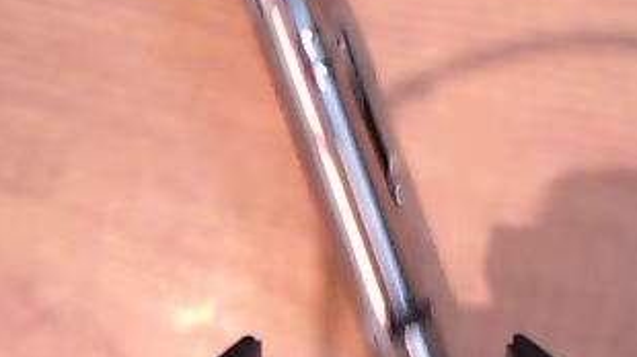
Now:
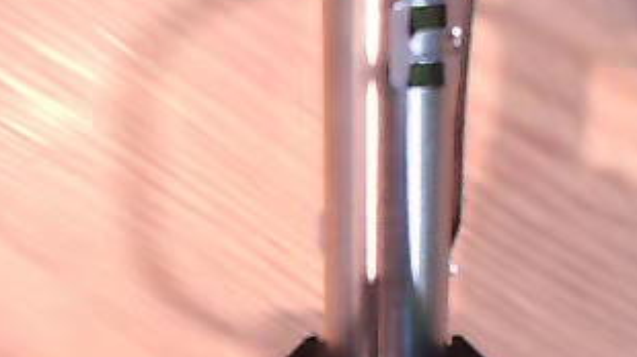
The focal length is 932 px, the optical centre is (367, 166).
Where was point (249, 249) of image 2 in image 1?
[189, 120]
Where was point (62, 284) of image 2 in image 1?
[51, 207]
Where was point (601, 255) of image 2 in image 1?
[480, 10]
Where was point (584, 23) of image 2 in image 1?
out of view
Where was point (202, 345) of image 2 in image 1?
[177, 217]
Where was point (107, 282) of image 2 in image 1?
[85, 191]
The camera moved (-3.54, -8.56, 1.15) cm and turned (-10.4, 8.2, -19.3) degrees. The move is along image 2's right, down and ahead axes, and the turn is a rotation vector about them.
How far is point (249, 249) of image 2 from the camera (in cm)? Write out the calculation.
Same point in image 1: (189, 120)
Lens distortion: small
Without the rotation = (189, 120) rotated by (10.4, -8.2, 19.3) degrees = (97, -140)
Disparity in y = -140 - 249 = -389 px
Pixels from centre = -140 - 166 = -306 px
Depth = (focal length × move down - pixels from centre × move ahead) / disparity = (932 × (-8.56) - (-306) × 1.15) / (-389) = (-7977.92 - (-351.9)) / (-389) = -7626.02 / (-389) = 19.6 cm
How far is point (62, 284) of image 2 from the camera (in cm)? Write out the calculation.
Same point in image 1: (51, 207)
Lens distortion: small
Without the rotation = (51, 207) rotated by (10.4, -8.2, 19.3) degrees = (-78, -103)
Disparity in y = -103 - 284 = -387 px
Pixels from centre = -103 - 166 = -269 px
Depth = (focal length × move down - pixels from centre × move ahead) / disparity = (932 × (-8.56) - (-269) × 1.15) / (-387) = (-7977.92 - (-309.35)) / (-387) = -7668.57 / (-387) = 19.8 cm
